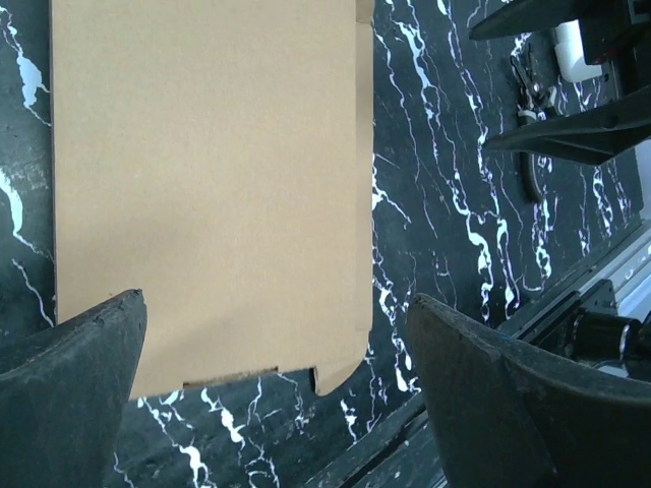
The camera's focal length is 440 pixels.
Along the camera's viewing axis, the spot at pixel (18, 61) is 9.2 inches out.
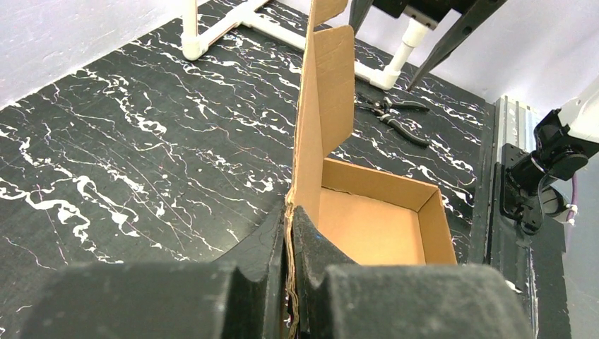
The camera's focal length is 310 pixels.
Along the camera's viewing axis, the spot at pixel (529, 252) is 19.3 inches out.
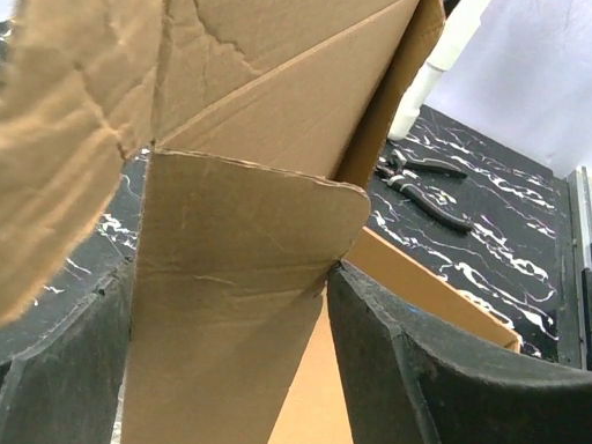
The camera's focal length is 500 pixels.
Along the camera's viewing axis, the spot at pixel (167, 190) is 4.2 inches out.
